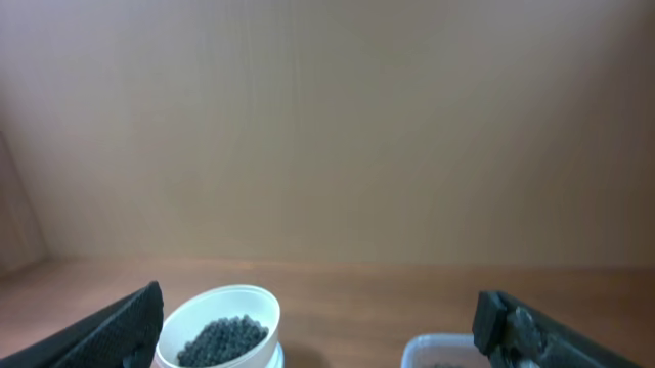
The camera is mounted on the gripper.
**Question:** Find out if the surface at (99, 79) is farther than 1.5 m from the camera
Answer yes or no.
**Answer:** no

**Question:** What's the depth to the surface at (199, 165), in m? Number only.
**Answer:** 0.774

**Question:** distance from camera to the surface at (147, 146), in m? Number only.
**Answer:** 0.789

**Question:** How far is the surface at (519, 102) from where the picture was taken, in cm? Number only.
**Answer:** 59.2

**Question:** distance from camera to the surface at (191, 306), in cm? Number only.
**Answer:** 51.4

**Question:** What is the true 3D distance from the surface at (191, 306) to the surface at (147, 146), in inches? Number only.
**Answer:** 17.6

